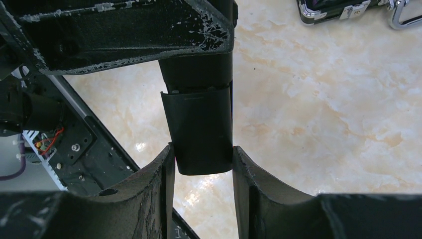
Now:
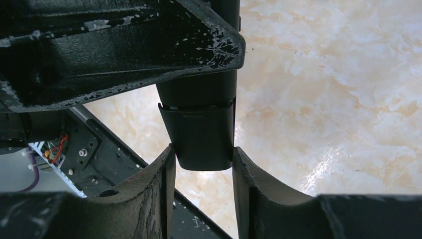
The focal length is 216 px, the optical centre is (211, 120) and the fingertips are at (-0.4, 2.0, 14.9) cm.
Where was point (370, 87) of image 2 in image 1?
[359, 116]
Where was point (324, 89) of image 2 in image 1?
[317, 113]
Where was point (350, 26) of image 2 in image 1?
[344, 59]
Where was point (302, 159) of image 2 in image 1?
[291, 177]
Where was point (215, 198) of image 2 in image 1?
[201, 209]
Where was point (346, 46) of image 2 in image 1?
[339, 76]
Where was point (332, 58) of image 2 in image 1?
[326, 85]
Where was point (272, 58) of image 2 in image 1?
[271, 78]
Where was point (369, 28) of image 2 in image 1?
[360, 62]
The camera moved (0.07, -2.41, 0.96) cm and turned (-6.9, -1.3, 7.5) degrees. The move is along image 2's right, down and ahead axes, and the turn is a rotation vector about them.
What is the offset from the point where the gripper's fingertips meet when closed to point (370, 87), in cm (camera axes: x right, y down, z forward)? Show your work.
Same point in image 1: (359, 116)
Lens distortion: small
Without the rotation = (359, 116) rotated by (6.9, 1.3, -7.5) degrees = (365, 69)
Disparity in y = 69 - 87 = -18 px
Pixels from centre = 69 - 120 = -51 px
Depth = (focal length * move down - pixels from centre * move ahead) / disparity = (216 * (-2.41) - (-51) * 0.96) / (-18) = (-520.56 - (-48.96)) / (-18) = -471.6 / (-18) = 26.2 cm
Right of the camera ≈ 19.7 cm
Down from the camera ≈ -4.1 cm
From the fingertips = (right, down, depth) - fingertips = (19.7, -4.1, 26.2) - (-0.4, 2.0, 14.9) = (20.1, -6.1, 11.3) cm
Between the fingers? no
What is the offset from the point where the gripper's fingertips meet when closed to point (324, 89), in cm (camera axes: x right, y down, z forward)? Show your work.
Same point in image 1: (317, 113)
Lens distortion: small
Without the rotation = (317, 113) rotated by (6.9, 1.3, -7.5) degrees = (321, 72)
Disparity in y = 72 - 89 = -17 px
Pixels from centre = 72 - 120 = -48 px
Depth = (focal length * move down - pixels from centre * move ahead) / disparity = (216 * (-2.41) - (-48) * 0.96) / (-17) = (-520.56 - (-46.08)) / (-17) = -474.48 / (-17) = 27.9 cm
Right of the camera ≈ 14.8 cm
Down from the camera ≈ -4.0 cm
From the fingertips = (right, down, depth) - fingertips = (14.8, -4.0, 27.9) - (-0.4, 2.0, 14.9) = (15.2, -6.0, 13.0) cm
Between the fingers? no
